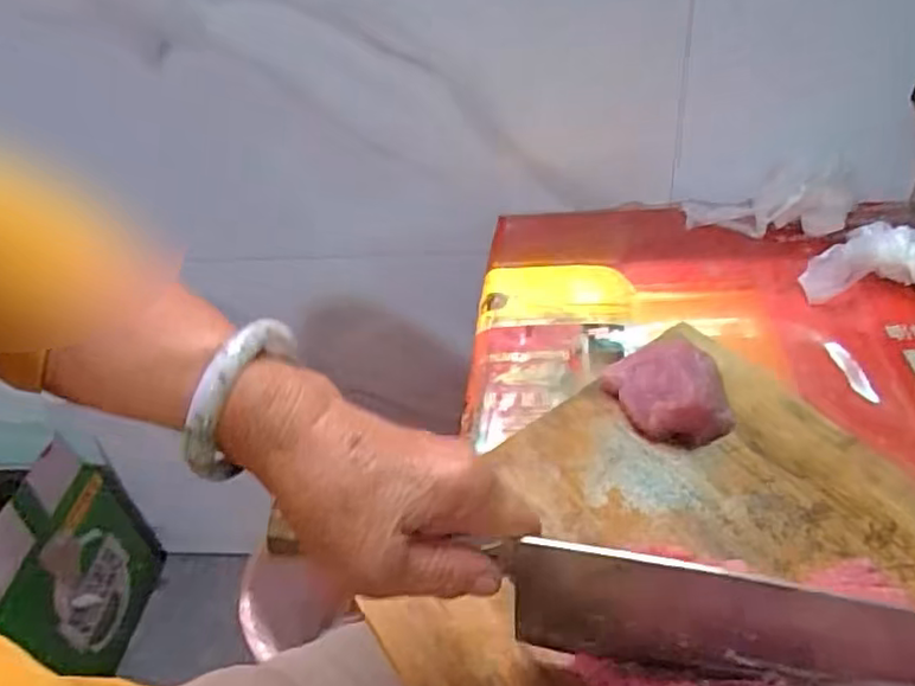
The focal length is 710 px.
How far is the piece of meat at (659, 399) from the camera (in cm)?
47.9
